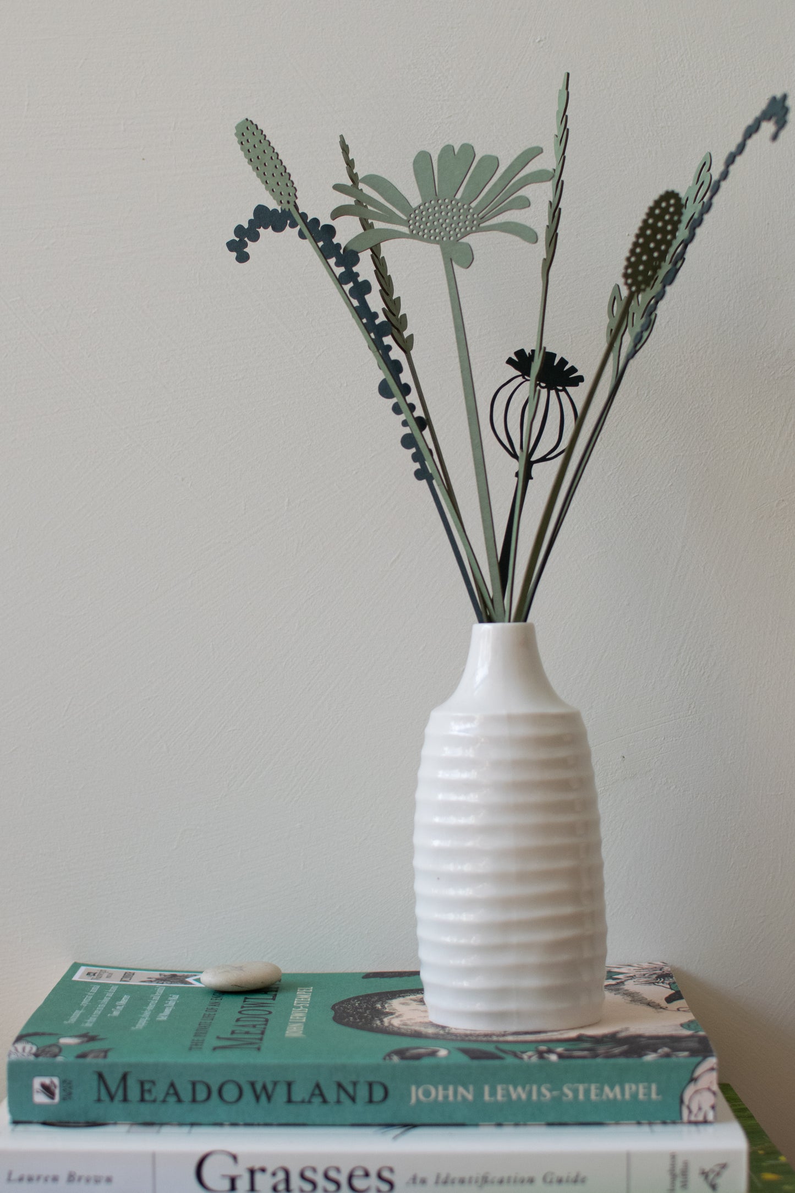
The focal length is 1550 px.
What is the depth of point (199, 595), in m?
0.546
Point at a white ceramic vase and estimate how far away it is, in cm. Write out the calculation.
Position in the image: (506, 851)
Opposite edges: (499, 625), (517, 1030)
Span in pixels = sqrt((517 - 499)^2 + (1030 - 625)^2) = 405 px
True span ≈ 11.9 cm
Distance = focal length * true span / span in pixels = 1550 * 11.9 / 405 = 45.5 cm
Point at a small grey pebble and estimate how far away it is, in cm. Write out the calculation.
Position in the image: (241, 977)
Opposite edges: (202, 981), (280, 973)
Span in pixels = sqrt((280 - 202)^2 + (981 - 973)^2) = 78 px
True span ≈ 2.6 cm
Distance = focal length * true span / span in pixels = 1550 * 2.6 / 78 = 51.7 cm
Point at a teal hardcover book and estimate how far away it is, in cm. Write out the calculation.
Position in the image: (347, 1053)
Opposite edges: (13, 1049), (714, 1063)
Span in pixels = sqrt((714 - 13)^2 + (1063 - 1049)^2) = 701 px
True span ≈ 19.9 cm
Distance = focal length * true span / span in pixels = 1550 * 19.9 / 701 = 44.0 cm
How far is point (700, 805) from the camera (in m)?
0.537
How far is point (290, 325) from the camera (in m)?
0.548
